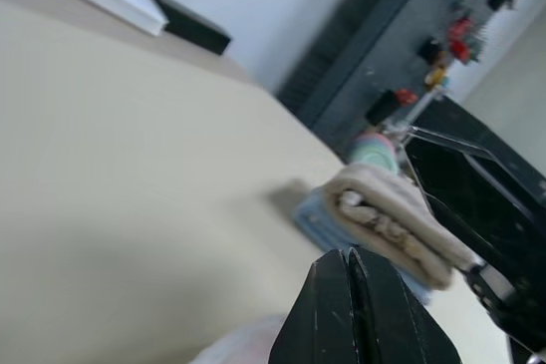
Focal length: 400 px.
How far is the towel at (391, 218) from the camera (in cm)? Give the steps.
Actual span ≈ 14.3 cm
Edge pixels: (341, 172), (451, 273)
Span in pixels = √((451 − 341)² + (273 − 172)²) = 149 px
Distance = focal length × actual span / span in pixels = 400 × 14.3 / 149 = 38.4 cm
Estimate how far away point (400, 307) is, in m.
0.071
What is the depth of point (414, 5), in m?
1.150
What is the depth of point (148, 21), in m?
0.527
